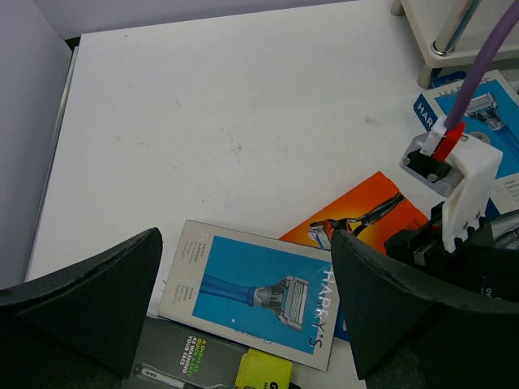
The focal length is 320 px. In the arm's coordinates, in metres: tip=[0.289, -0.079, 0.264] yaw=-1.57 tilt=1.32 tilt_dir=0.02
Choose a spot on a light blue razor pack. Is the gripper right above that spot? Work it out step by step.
Light blue razor pack: at (251, 292)
Where the gripper would land: (269, 295)
Offset right in the picture ≈ -0.019 m
Offset up in the picture ≈ 0.004 m
Picture right, in the arm's axes = (cos(yaw), sin(yaw)) = (cos(-1.57), sin(-1.57)) = (0.001, -1.000)
Picture up, in the arm's axes = (-sin(yaw), cos(yaw)) = (1.000, 0.001)
Move = offset right × picture right + offset up × picture up = -0.019 × (0.001, -1.000) + 0.004 × (1.000, 0.001) = (0.004, 0.019) m
Goal = tip + move = (0.289, -0.079) + (0.004, 0.019) = (0.293, -0.060) m
Length of the move = √(0.004² + 0.019²) = 0.019 m
Lined up (within 0.02 m)? 0.019 < 0.02, so yes
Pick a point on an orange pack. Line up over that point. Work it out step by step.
Orange pack: at (366, 212)
Where the gripper would land: (269, 295)
Offset right in the picture ≈ 0.115 m
Offset up in the picture ≈ 0.099 m
Picture right, in the arm's axes = (cos(yaw), sin(yaw)) = (cos(-1.57), sin(-1.57)) = (0.001, -1.000)
Picture up, in the arm's axes = (-sin(yaw), cos(yaw)) = (1.000, 0.001)
Move = offset right × picture right + offset up × picture up = 0.115 × (0.001, -1.000) + 0.099 × (1.000, 0.001) = (0.099, -0.115) m
Goal = tip + move = (0.289, -0.079) + (0.099, -0.115) = (0.388, -0.194) m
Length of the move = √(0.099² + (-0.115)²) = 0.152 m
Lined up to begin with (within 0.02 m)? 0.152 ≥ 0.02, so no
